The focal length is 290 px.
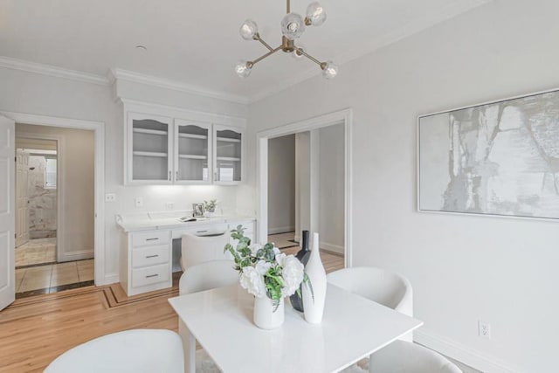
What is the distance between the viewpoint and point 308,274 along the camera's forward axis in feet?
4.12

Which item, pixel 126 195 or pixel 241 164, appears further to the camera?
pixel 241 164

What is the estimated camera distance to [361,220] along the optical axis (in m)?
2.84

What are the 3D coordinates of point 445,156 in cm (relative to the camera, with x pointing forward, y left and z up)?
(220, -124, 22)

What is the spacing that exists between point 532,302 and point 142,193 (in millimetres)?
4088

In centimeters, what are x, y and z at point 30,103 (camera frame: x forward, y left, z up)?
(327, 279, 93)

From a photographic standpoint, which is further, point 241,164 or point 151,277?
point 241,164

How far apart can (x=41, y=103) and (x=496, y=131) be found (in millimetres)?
4414

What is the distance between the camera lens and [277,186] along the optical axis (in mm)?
7539

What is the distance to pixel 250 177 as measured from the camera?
4.53m

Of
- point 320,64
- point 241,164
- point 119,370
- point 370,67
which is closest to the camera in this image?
point 119,370

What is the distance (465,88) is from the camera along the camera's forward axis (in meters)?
2.11

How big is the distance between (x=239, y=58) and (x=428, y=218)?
2410mm

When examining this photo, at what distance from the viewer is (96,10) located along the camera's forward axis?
2248mm

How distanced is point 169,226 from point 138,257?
480 millimetres

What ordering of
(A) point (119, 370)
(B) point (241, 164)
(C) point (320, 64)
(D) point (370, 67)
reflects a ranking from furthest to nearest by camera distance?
1. (B) point (241, 164)
2. (D) point (370, 67)
3. (C) point (320, 64)
4. (A) point (119, 370)

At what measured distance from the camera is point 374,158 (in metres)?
2.71

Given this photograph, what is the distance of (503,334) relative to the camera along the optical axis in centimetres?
195

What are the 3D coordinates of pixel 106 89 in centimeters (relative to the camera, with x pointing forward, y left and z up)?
(371, 220, 123)

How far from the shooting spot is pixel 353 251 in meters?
2.92

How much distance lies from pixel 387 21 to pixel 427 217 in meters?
1.62

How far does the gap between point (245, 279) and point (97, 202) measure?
3.27m

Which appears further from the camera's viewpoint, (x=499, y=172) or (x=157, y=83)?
(x=157, y=83)
